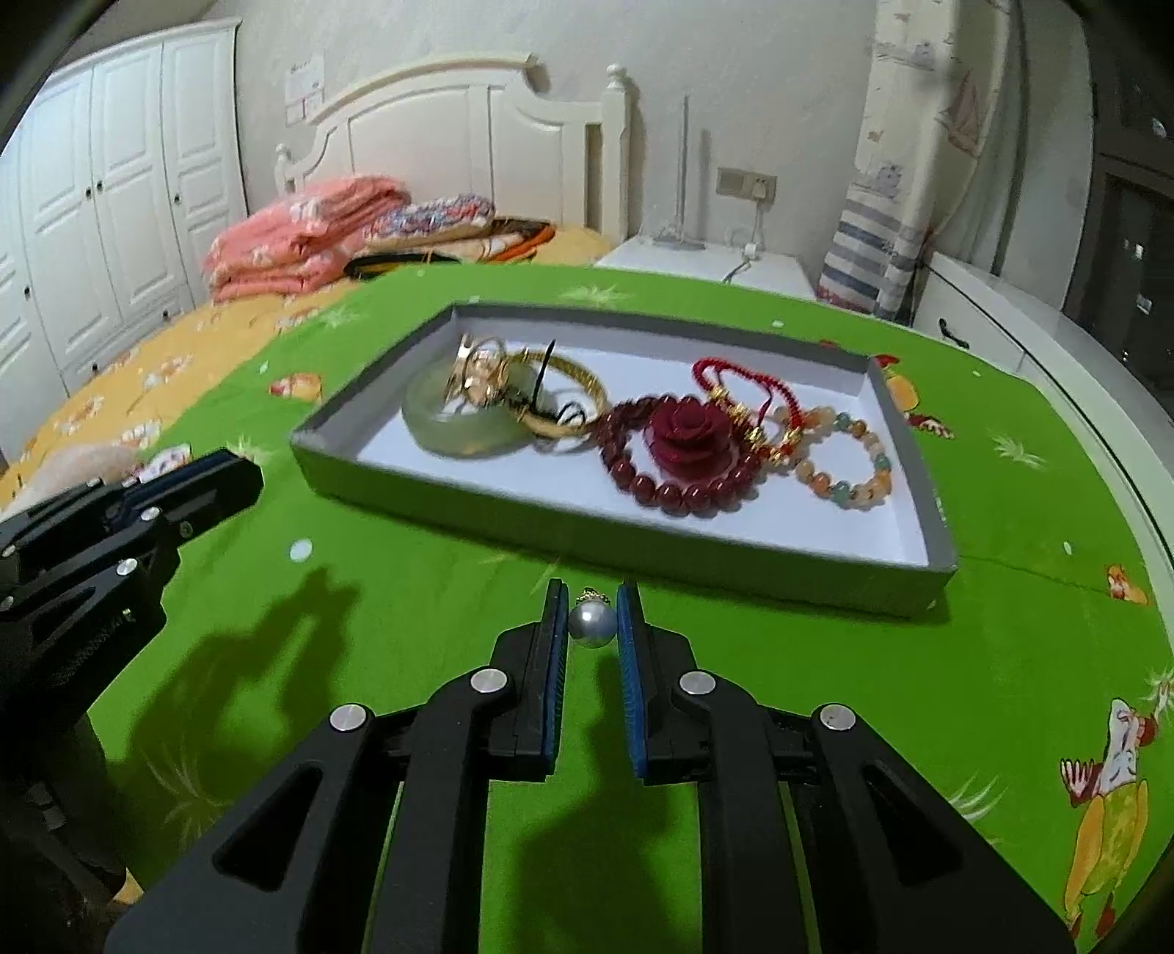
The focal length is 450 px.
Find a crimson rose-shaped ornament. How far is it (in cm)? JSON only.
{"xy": [687, 435], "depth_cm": 19.5}
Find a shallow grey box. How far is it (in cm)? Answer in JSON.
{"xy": [780, 564], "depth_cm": 14.1}
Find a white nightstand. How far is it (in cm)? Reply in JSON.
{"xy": [776, 273], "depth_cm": 98.2}
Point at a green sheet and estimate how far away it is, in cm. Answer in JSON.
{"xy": [230, 657], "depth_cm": 13.3}
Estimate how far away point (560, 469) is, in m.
0.210
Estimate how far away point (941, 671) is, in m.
0.126
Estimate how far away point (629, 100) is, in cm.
94.7
